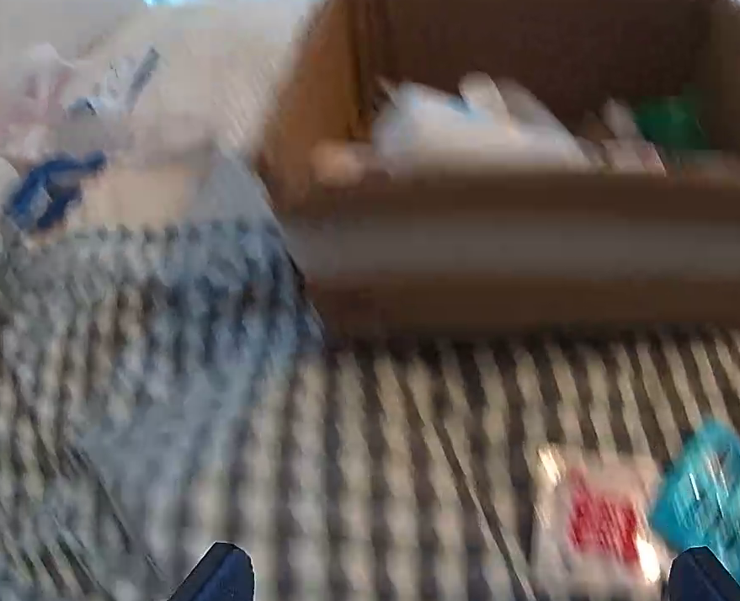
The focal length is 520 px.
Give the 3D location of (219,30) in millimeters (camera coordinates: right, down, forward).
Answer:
(-204, -352, 586)

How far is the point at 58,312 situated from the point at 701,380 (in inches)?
15.09

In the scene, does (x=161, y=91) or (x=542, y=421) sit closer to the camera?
(x=542, y=421)

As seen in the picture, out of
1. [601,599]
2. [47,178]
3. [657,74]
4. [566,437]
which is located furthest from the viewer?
[47,178]

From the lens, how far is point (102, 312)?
288 millimetres

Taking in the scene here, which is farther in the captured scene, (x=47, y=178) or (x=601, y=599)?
(x=47, y=178)

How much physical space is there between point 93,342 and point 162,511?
0.522 feet

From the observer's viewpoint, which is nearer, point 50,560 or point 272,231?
point 50,560

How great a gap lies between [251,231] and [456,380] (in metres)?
0.180

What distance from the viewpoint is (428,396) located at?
0.781 ft

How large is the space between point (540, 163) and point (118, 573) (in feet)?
0.688

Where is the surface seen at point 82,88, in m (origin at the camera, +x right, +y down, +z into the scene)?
(-0.391, -0.297, 0.576)

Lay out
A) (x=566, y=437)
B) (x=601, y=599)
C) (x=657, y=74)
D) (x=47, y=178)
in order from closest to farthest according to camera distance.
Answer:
(x=601, y=599) → (x=566, y=437) → (x=657, y=74) → (x=47, y=178)

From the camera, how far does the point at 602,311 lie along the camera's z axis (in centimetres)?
22.8

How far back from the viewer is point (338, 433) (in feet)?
0.672

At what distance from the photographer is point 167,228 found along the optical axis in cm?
35.2

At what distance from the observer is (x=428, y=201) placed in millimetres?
178

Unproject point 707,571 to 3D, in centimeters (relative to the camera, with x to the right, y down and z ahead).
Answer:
(6.4, 5.1, 7.3)

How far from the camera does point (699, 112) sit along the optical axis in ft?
0.986

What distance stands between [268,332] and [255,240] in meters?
0.083

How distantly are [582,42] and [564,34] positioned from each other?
0.015 meters

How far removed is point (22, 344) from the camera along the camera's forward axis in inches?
10.62

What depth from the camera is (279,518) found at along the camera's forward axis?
165mm
